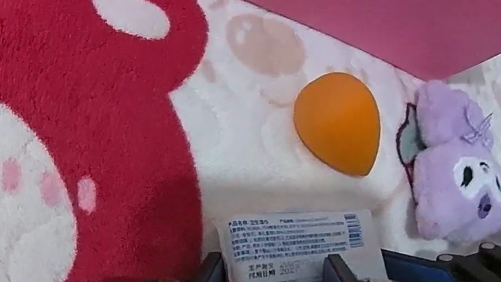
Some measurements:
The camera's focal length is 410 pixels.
Measuring sideways from the purple plush toy, which edge of the frame, left or right, could a ruler reach in the shortest distance?
Answer:
right
From the camera's view, would pushing the purple plush toy on its right side make it slide toward the white tissue packet at (274, 254)?
Answer:
yes
A shout from the camera bounces off each object. Which of the white tissue packet at (274, 254) or the purple plush toy sends its echo back quicker?
Answer:
the white tissue packet
If one sentence says the orange egg-shaped sponge is not left of centre and another says the orange egg-shaped sponge is not right of centre, which sentence is wrong, the first or the second?
Answer:
the second
Leaving out the nearer of the white tissue packet at (274, 254) and the purple plush toy to the camera, is the purple plush toy the one left?
Answer:
yes
